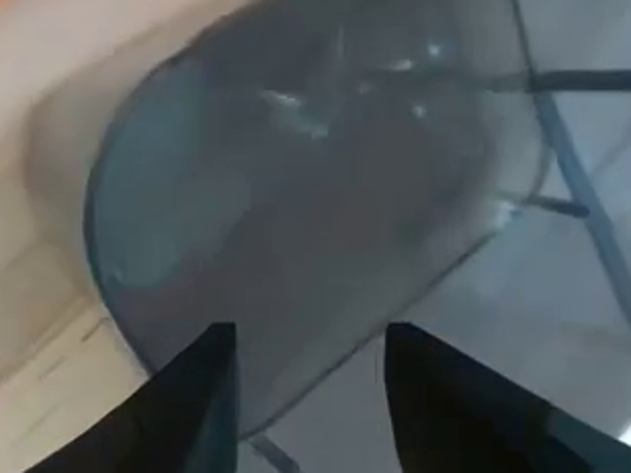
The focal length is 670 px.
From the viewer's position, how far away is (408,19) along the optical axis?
0.231 meters

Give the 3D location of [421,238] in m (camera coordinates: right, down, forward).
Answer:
(0.039, 0.001, 0.254)

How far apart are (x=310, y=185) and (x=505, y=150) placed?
0.100 m

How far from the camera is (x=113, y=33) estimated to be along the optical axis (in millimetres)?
166

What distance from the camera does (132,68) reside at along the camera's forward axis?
0.171 m

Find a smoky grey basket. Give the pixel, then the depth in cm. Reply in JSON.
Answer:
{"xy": [314, 168], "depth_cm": 21.5}

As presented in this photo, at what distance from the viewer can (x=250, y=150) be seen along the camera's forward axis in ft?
0.650

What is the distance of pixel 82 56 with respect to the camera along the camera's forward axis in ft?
0.532

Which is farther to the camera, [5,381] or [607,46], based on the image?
[607,46]

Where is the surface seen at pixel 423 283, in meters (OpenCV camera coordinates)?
(0.040, 0.018, 0.258)

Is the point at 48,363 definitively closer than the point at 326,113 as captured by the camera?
Yes

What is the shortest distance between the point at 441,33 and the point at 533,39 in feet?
0.182

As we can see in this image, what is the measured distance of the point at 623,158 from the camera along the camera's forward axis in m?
0.335

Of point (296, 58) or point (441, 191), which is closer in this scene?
point (296, 58)

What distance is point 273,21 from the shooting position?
196 mm

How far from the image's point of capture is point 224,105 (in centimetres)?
19.0

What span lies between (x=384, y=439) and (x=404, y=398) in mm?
174

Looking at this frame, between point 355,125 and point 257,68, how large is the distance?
0.043m
